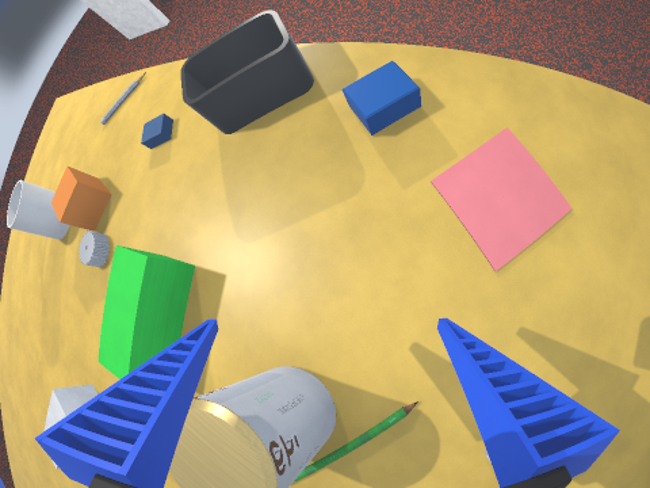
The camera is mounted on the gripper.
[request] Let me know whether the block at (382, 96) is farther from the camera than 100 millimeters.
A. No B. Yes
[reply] B
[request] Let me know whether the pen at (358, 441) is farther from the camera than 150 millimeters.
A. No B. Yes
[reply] B
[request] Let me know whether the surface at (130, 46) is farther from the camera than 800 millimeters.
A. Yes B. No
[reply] A
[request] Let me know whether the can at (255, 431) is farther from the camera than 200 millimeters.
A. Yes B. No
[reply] B
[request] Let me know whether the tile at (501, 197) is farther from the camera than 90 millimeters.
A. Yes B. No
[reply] A
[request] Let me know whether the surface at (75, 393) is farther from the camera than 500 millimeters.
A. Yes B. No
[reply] B
